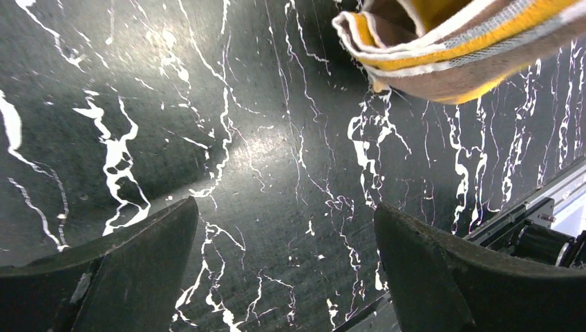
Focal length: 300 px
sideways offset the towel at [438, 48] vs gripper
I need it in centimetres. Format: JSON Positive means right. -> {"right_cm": 8.2}
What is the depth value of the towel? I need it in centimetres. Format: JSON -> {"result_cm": 15.9}
